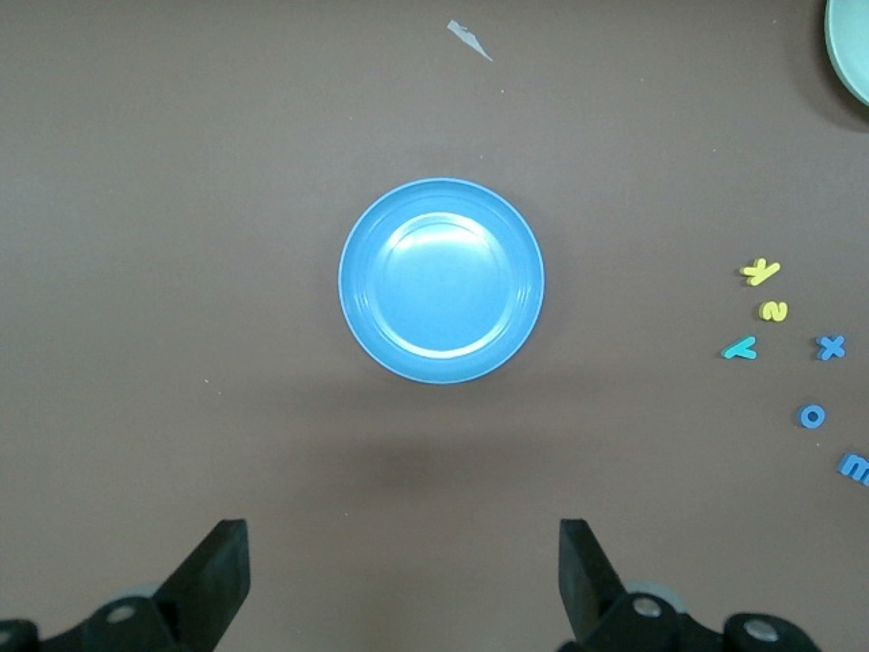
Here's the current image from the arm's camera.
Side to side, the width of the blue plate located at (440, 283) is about 20cm.
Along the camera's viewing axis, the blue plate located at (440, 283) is 52cm out.
